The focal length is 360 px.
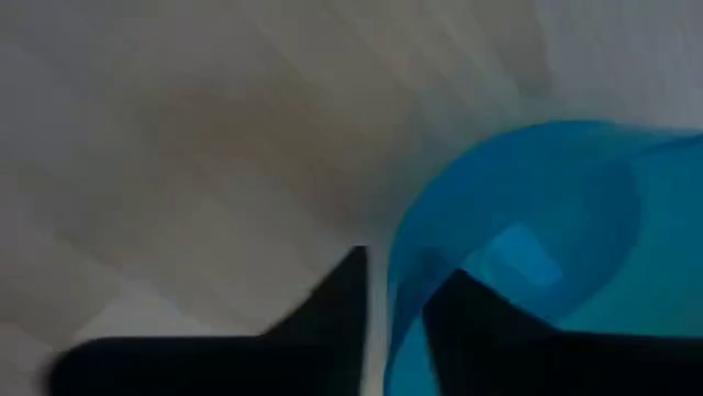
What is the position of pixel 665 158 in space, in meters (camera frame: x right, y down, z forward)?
(0.097, -0.013, 0.110)

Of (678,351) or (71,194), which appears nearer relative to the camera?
(678,351)

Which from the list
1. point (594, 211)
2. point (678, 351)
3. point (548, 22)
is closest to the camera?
point (678, 351)

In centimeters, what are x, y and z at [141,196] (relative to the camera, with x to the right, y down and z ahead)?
(-6.1, -0.1, 10.2)

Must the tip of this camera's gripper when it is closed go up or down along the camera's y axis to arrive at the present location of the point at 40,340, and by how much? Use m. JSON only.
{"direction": "down", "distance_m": 0.030}

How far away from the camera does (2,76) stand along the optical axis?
8.4 cm

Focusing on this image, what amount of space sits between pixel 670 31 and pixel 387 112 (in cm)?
8.2

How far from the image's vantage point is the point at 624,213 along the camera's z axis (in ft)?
0.386

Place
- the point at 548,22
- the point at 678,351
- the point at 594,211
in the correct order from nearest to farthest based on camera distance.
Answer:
1. the point at 678,351
2. the point at 548,22
3. the point at 594,211

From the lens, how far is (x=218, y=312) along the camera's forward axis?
12.6 cm

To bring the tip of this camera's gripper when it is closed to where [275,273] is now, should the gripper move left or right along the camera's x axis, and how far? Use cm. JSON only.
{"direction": "left", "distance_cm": 3.7}

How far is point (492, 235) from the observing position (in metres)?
0.114

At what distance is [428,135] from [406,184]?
1.6 centimetres

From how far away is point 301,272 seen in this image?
122 millimetres

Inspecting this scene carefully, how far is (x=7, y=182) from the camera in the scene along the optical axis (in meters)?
0.096

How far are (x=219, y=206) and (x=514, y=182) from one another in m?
0.089

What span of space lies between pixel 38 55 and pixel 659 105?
17.0 centimetres

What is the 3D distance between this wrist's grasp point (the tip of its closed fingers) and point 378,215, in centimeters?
1.5

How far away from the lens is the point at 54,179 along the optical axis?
9.7 centimetres

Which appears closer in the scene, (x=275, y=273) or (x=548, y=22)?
(x=548, y=22)

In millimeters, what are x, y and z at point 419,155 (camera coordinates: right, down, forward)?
(20, -13, 107)

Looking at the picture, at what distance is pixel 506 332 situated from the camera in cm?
5.6

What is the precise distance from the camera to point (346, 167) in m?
0.106

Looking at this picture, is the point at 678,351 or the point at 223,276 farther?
the point at 223,276

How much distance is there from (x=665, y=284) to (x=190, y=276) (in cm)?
16.5

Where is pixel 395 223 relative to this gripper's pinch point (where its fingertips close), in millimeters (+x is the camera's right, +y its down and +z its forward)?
(3, -11, 8)

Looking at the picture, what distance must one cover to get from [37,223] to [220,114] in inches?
2.50
